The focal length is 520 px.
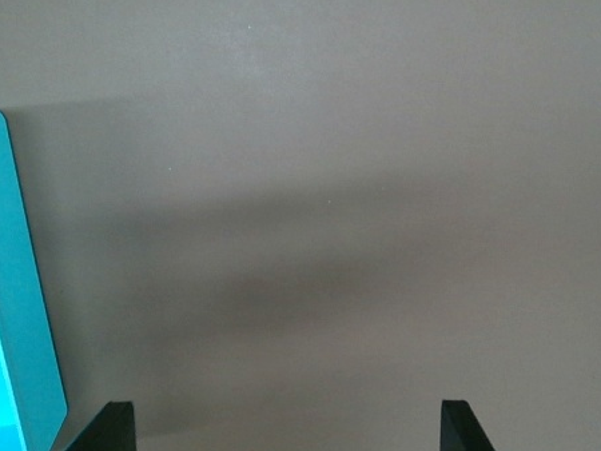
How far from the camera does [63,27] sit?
1.425 feet

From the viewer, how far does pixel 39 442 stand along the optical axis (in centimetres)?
44.6

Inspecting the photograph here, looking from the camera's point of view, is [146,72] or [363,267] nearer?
[146,72]

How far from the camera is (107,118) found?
17.85 inches

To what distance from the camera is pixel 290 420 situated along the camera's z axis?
0.530m

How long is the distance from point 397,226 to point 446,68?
152mm

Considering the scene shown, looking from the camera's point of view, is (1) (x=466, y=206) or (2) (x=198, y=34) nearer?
(2) (x=198, y=34)

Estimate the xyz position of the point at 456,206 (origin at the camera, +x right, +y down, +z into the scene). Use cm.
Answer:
(14.9, -1.9, 49.1)

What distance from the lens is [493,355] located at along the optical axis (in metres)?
0.528

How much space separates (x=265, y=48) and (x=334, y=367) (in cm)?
31.2

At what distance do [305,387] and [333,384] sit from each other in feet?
0.093

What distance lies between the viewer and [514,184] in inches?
19.27

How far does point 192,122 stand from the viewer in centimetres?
45.9

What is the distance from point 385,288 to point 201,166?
0.691ft

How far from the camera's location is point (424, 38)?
45.3 cm

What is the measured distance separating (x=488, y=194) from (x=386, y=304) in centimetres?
14.6

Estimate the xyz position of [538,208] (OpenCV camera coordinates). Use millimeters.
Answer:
(234, -16, 496)

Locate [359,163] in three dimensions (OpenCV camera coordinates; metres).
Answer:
(0.055, -0.057, 0.476)

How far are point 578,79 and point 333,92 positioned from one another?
233mm

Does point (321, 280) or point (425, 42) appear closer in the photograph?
point (425, 42)

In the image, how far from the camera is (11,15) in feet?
1.411
